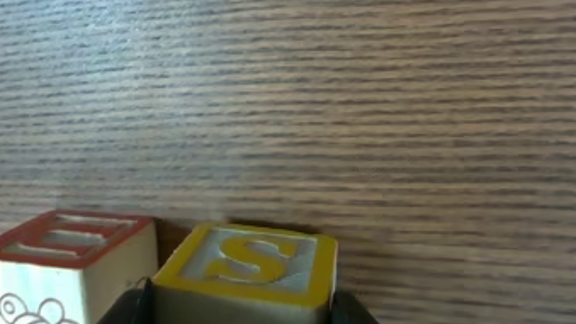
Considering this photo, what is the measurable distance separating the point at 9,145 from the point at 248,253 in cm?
7.5

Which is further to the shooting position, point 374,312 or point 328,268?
point 374,312

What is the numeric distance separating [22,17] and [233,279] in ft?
0.274

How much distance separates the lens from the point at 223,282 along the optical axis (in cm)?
9.1

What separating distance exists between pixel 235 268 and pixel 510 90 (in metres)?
0.060

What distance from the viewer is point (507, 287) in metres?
0.114

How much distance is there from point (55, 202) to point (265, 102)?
0.062 m

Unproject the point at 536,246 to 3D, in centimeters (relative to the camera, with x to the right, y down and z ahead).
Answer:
(4.7, 1.6, 11.1)

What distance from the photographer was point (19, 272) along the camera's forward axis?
0.105m

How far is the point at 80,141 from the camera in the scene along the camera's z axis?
130 millimetres

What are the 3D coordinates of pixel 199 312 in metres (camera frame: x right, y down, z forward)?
(-0.014, 0.024, 0.087)

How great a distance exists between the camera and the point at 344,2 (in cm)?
10.8

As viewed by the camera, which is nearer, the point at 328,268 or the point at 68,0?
the point at 328,268

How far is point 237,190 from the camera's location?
4.84 inches

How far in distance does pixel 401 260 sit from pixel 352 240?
1.1 centimetres

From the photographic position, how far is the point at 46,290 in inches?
4.12

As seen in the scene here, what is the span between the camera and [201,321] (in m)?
0.088

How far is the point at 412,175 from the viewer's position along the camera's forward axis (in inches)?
4.45

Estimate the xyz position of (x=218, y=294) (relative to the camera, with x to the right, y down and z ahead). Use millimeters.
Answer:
(-11, 21, 87)

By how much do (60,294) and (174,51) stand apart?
0.055m
